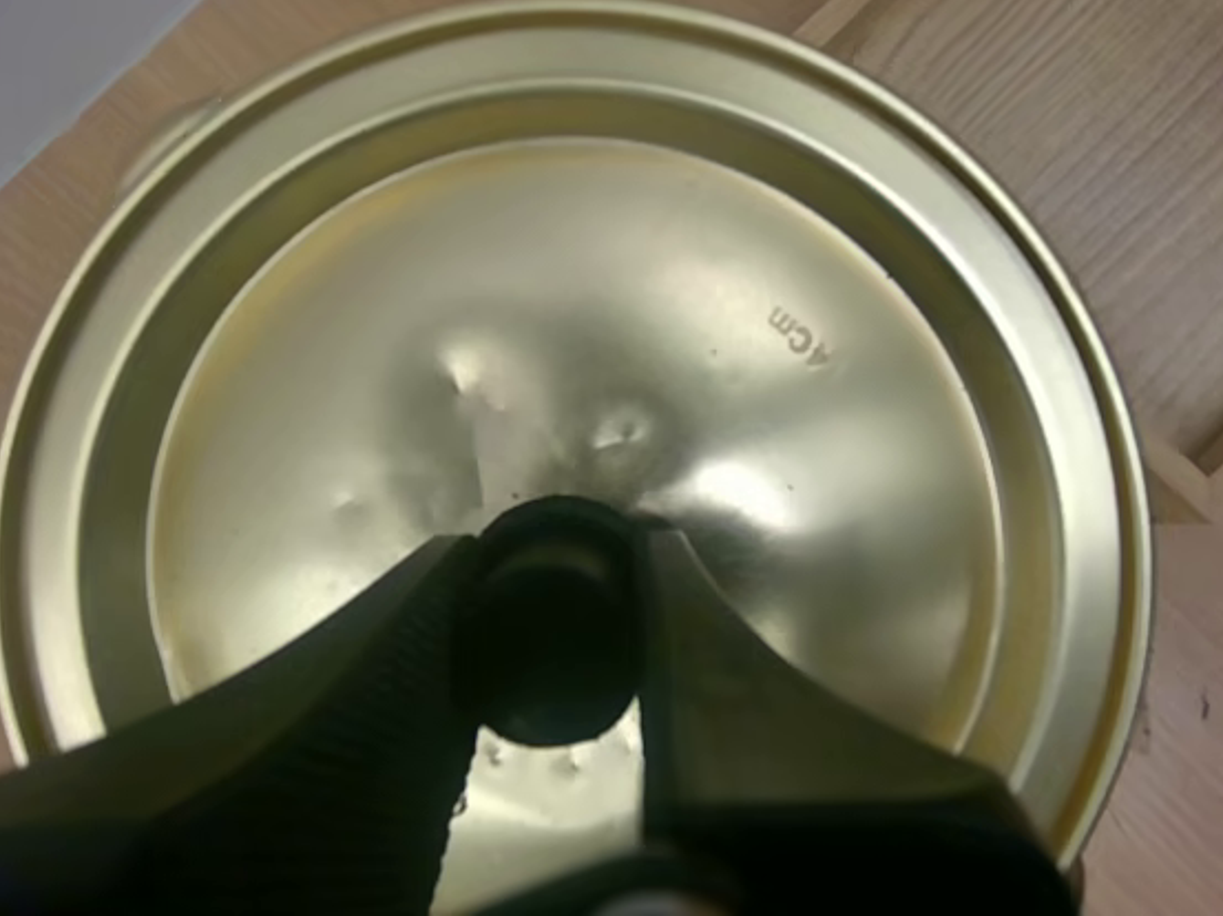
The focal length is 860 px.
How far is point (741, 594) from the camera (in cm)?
14.3
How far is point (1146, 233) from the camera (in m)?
0.229
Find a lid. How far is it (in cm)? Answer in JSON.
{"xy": [624, 253], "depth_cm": 14.1}
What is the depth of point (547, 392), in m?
0.143
